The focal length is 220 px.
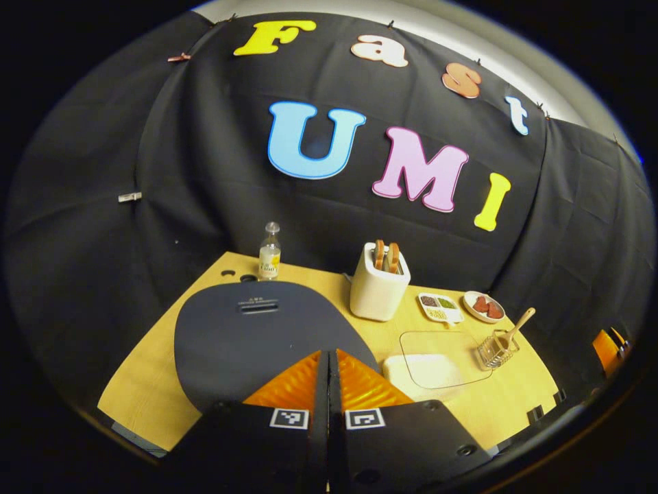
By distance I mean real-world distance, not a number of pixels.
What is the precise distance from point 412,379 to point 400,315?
27.3 cm

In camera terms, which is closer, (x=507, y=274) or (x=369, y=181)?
(x=369, y=181)

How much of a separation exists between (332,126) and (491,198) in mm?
733

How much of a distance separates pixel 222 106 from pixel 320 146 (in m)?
0.427

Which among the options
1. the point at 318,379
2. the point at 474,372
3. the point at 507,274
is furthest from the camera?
the point at 507,274

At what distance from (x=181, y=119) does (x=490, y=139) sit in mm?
1245

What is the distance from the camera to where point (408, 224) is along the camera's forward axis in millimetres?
790

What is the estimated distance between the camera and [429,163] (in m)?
0.699

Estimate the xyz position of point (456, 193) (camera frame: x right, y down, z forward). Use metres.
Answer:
(0.507, -0.241, 0.741)

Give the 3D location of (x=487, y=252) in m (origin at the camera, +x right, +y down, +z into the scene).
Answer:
(0.742, 0.027, 0.830)

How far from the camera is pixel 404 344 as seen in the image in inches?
18.92

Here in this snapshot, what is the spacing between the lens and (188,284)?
31.12 inches

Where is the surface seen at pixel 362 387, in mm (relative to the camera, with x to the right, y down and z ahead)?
(19, 92, 101)

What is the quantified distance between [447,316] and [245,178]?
866 millimetres

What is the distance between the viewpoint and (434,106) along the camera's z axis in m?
0.595

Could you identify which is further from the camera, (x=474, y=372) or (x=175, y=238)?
(x=175, y=238)

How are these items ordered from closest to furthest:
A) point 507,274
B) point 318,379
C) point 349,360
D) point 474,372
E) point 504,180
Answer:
point 318,379 < point 349,360 < point 474,372 < point 504,180 < point 507,274

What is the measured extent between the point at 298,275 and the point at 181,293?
561 millimetres

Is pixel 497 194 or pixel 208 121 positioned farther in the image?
pixel 497 194

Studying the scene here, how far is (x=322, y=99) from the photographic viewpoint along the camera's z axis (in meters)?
0.607

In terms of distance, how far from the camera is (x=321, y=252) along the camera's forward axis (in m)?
0.821

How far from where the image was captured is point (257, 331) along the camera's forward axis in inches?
8.79

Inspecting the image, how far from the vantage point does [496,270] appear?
86.2cm
